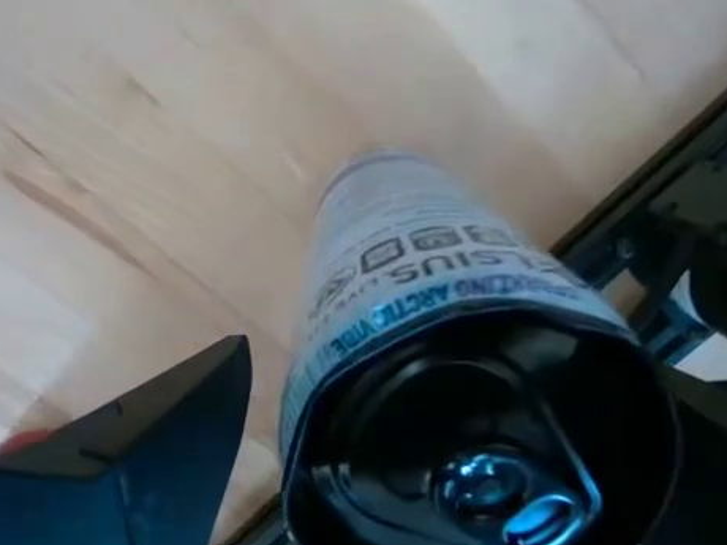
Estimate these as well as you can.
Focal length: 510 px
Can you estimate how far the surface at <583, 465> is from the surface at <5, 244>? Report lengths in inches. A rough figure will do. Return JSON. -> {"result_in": 9}
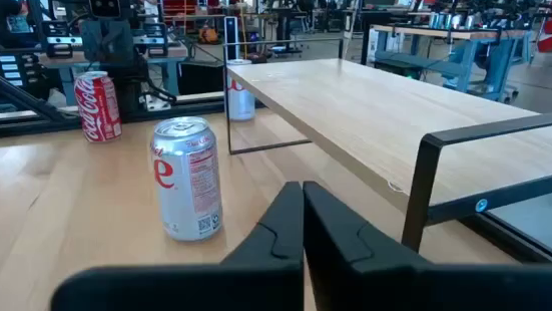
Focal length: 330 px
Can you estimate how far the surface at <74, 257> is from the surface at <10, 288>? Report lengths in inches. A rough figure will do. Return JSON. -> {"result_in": 2}
